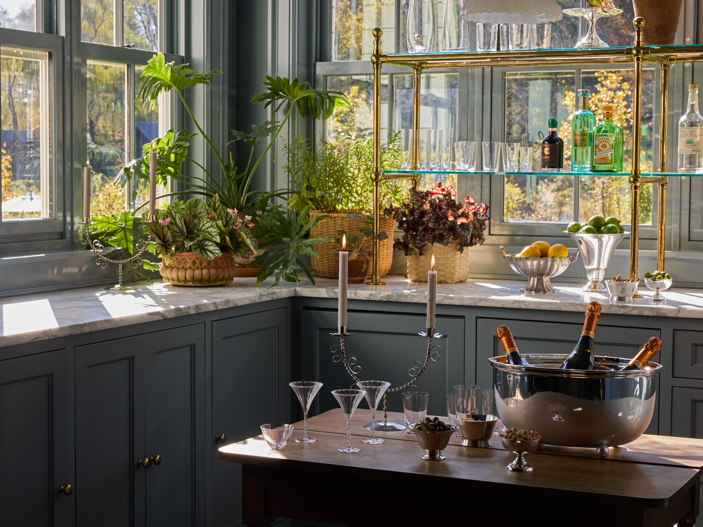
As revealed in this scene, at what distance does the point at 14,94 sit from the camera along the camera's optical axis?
10.1ft

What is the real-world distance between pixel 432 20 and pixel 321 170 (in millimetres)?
794

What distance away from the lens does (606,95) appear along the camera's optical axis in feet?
11.8

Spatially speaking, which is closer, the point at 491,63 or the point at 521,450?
the point at 521,450

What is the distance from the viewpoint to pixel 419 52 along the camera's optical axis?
3.54 metres

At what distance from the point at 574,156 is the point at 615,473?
2.05 metres

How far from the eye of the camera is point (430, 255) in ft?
11.6

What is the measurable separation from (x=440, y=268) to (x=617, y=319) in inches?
31.6

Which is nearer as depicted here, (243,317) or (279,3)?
(243,317)

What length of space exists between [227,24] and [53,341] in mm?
2104

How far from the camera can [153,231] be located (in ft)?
10.4

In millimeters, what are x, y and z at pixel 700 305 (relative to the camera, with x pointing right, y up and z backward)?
(1206, -145, -2911)

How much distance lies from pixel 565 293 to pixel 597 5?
44.8 inches

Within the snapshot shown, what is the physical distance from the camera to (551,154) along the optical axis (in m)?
3.38

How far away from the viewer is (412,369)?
9.92 feet

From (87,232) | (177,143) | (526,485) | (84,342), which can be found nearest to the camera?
(526,485)

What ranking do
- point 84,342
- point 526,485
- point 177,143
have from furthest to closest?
point 177,143
point 84,342
point 526,485

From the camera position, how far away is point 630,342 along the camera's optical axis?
2.92m

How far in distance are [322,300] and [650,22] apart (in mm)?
1671

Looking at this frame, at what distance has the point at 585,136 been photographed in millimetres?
3357

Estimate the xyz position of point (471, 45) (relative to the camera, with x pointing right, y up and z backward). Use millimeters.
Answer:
(516, 934, -3618)

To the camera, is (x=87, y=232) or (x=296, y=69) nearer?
(x=87, y=232)

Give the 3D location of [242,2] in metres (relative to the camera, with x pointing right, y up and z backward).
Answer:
(-0.51, 1.23, -3.99)
